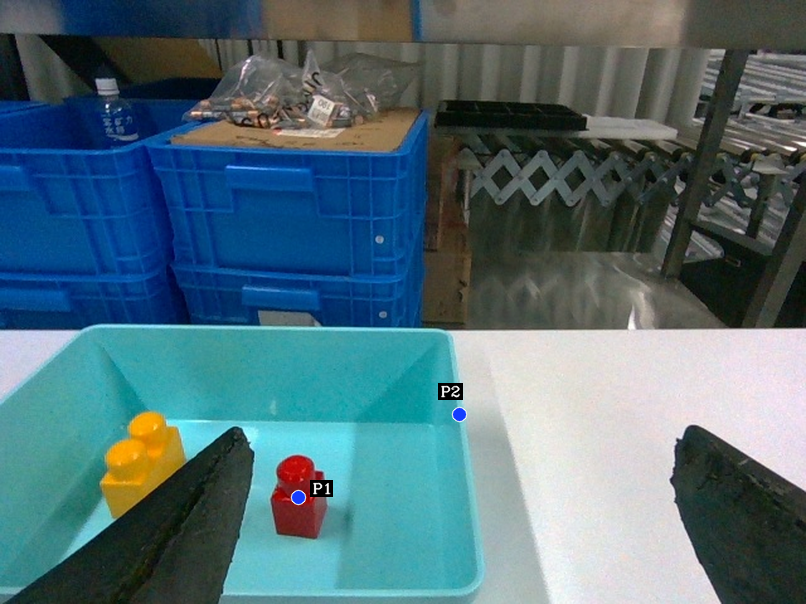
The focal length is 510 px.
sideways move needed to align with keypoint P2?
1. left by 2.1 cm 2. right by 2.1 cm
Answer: 2.
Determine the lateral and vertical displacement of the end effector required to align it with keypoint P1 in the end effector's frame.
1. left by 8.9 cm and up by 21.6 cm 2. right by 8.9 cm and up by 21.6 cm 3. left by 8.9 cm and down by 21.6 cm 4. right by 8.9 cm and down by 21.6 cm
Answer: 3.
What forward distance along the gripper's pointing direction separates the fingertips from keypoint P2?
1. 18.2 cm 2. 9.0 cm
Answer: 1.
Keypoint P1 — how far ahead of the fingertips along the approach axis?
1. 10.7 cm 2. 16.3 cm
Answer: 2.
